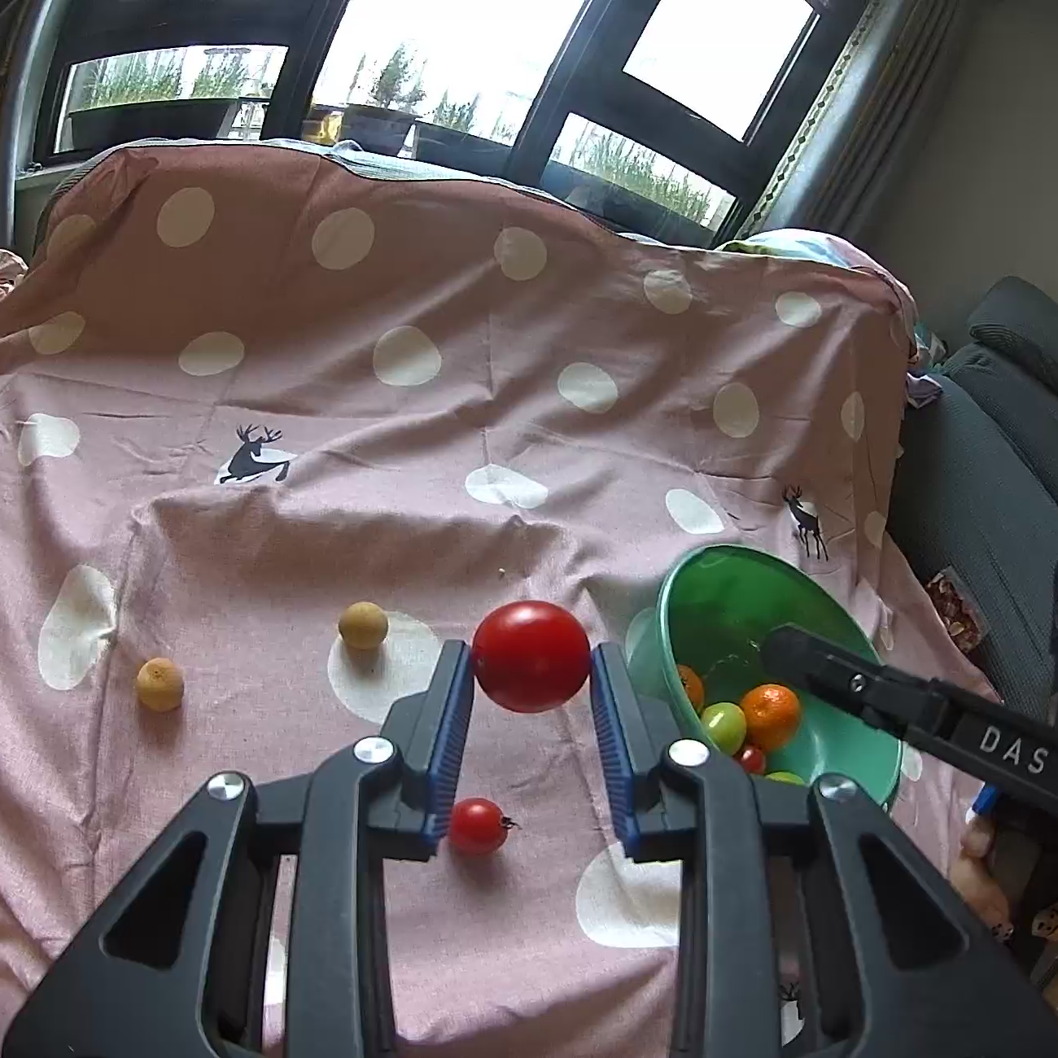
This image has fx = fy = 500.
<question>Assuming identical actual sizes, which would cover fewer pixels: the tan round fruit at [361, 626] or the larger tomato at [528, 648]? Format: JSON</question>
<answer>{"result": "the tan round fruit"}</answer>
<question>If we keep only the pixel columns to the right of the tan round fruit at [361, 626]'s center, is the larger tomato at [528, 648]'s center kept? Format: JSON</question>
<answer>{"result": "yes"}</answer>
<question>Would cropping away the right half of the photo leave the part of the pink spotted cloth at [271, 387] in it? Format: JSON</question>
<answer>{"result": "yes"}</answer>
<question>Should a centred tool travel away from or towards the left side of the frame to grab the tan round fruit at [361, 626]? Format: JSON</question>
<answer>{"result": "towards"}</answer>
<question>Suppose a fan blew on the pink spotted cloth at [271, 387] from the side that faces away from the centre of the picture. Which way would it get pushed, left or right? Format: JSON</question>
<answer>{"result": "right"}</answer>
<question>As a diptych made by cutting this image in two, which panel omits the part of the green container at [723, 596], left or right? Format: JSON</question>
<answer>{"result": "left"}</answer>
